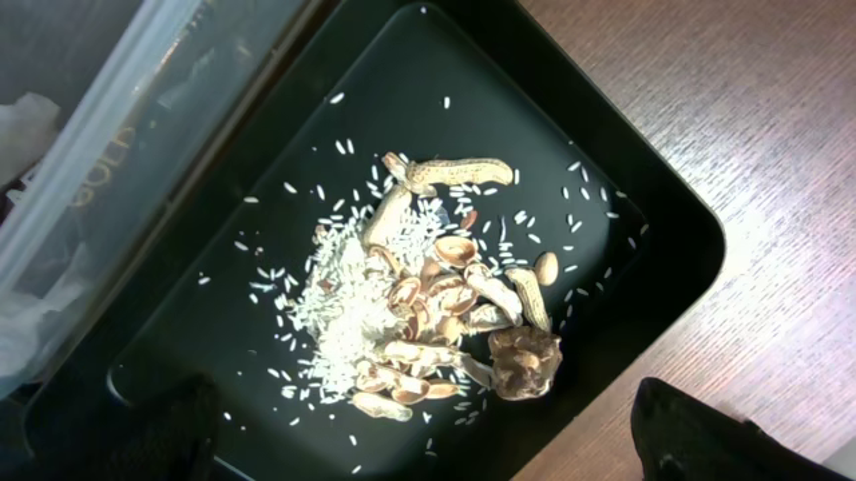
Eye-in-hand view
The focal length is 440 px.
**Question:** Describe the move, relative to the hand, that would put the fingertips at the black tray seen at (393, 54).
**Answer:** Left 0.015m, up 0.066m, forward 0.141m.

